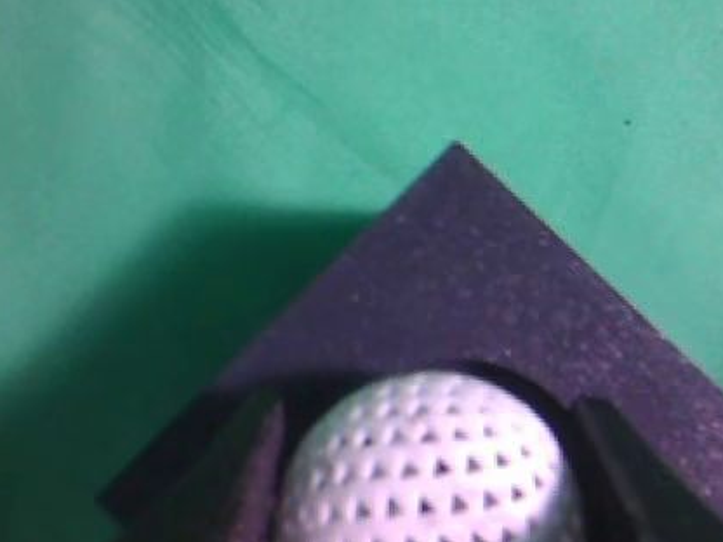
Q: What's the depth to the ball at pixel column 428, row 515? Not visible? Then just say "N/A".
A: 0.095 meters
